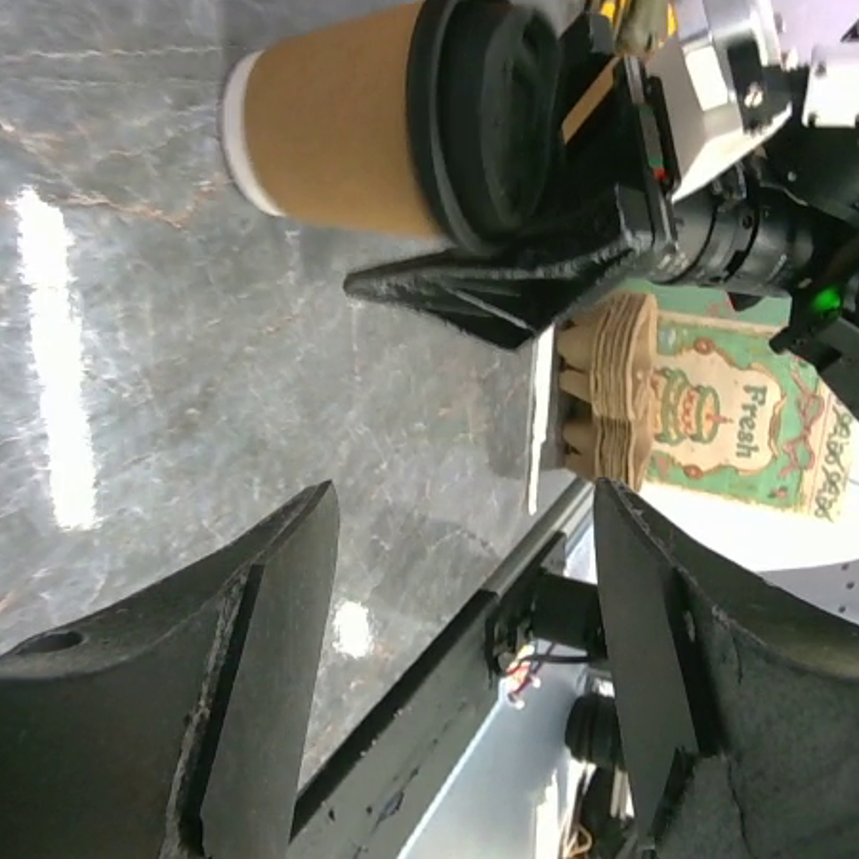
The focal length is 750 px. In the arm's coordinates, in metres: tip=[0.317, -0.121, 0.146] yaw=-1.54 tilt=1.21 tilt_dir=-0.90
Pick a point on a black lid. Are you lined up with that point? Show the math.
Black lid: at (483, 52)
Spot straight below the gripper: (4, 410)
Gap right in the picture ≈ 0.097 m
Gap up in the picture ≈ 0.097 m
Picture right, in the arm's axes = (cos(yaw), sin(yaw)) = (cos(-1.54), sin(-1.54)) = (0.031, -1.000)
Picture up, in the arm's axes = (-sin(yaw), cos(yaw)) = (1.000, 0.031)
Move = gap right × picture right + gap up × picture up = 0.097 × (0.031, -1.000) + 0.097 × (1.000, 0.031) = (0.100, -0.094) m
Target = tip + move = (0.317, -0.121) + (0.100, -0.094) = (0.417, -0.215) m
Distance to move = √(0.100² + (-0.094)²) = 0.137 m
Lined up (within 0.02 m)? 0.137 ≥ 0.02, so no
